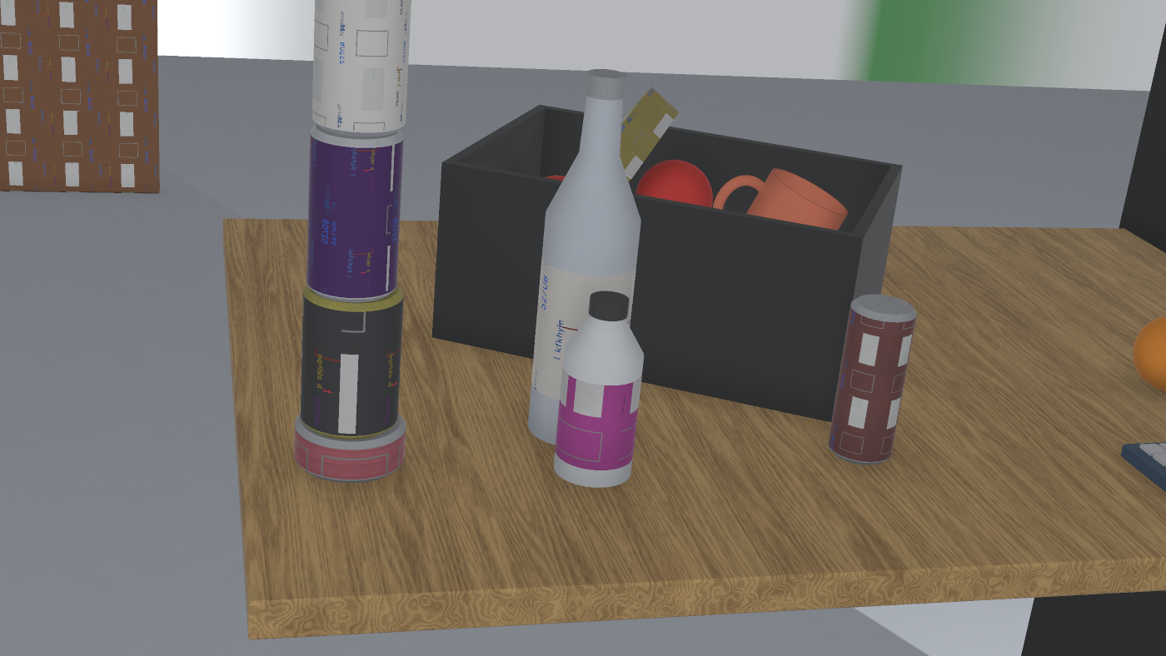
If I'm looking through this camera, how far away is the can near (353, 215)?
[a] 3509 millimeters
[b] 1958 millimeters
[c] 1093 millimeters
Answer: [c]
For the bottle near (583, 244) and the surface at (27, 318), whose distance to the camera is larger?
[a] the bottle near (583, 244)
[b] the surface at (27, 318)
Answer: [b]
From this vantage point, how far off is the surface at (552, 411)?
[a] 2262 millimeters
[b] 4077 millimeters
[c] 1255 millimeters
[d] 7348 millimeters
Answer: [c]
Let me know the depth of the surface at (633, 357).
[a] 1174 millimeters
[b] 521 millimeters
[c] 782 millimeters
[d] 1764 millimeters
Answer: [a]
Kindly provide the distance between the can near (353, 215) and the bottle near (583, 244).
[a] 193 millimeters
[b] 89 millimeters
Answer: [a]
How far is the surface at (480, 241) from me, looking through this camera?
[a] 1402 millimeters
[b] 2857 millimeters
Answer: [a]
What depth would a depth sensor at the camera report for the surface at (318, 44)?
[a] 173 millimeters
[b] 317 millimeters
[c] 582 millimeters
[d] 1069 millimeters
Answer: [d]
